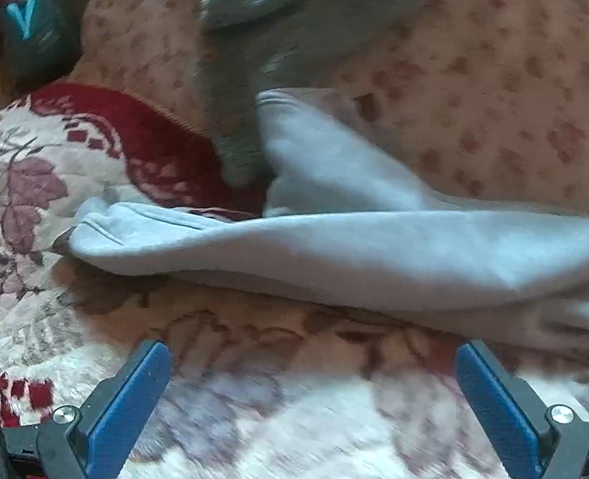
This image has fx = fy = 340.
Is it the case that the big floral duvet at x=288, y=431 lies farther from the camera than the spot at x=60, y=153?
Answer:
No
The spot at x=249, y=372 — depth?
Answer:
22.6cm
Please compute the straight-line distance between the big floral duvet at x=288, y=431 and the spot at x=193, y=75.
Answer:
48.4cm
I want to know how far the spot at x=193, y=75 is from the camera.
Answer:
45.7cm
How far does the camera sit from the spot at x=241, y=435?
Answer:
18.5cm
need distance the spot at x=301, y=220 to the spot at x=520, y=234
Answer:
19.9cm
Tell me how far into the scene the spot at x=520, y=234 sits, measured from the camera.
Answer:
25.3cm
